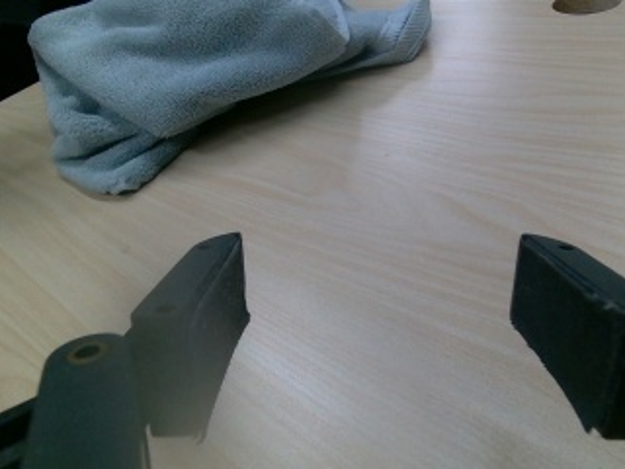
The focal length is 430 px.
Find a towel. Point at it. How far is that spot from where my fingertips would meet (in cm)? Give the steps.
Where the fingertips would meet: pixel (374, 258), depth: about 11.2 cm
Towel: pixel (192, 67), depth: about 28.8 cm
Ahead = object depth - fingertip depth = 28.8 - 11.2 = 17.6 cm
Right of the fingertips: about -11.0 cm
Down from the fingertips: about -12.0 cm
Distance = sqrt(ahead^2 + right^2 + down^2) = sqrt(17.6^2 + (-11.0)^2 + (-12.0)^2) = 24.0 cm
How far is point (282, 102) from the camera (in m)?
0.342
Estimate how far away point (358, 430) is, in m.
0.149
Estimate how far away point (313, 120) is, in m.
0.311
